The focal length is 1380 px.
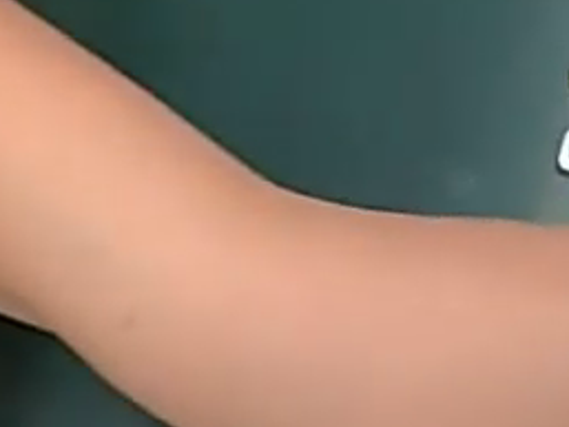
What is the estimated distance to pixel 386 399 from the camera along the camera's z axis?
0.645ft

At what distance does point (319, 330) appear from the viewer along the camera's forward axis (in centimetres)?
20.2

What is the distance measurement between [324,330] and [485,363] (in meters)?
0.024

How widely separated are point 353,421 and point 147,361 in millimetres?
34

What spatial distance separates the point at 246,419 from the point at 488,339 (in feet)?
0.126

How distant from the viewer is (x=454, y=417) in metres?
0.194

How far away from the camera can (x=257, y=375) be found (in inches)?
8.04

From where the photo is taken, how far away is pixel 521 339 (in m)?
0.193

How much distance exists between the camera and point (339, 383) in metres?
0.199

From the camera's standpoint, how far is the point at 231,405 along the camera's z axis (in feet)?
0.679

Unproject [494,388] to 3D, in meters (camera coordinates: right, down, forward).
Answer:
(0.029, 0.025, 0.193)

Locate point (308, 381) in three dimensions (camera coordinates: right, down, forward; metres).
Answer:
(0.004, 0.024, 0.201)

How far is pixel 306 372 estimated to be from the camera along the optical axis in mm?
201

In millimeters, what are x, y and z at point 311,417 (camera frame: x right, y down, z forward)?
(4, 29, 201)

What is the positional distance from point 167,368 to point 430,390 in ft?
0.135

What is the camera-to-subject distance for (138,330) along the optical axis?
0.211 meters
